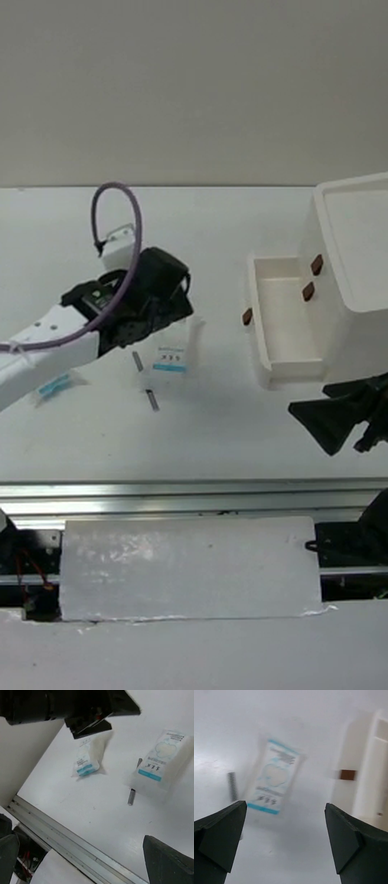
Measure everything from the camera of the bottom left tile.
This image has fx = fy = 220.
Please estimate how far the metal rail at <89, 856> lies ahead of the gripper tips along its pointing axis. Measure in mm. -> Looks like 178 mm.
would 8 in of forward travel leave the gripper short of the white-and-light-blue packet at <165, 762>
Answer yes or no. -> yes
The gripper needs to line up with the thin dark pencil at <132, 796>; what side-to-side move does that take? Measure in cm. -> It comes to 10.8 cm to the right.
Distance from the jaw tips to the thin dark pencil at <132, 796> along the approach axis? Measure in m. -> Something like 0.283 m.
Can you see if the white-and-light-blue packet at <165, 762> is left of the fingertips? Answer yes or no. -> no
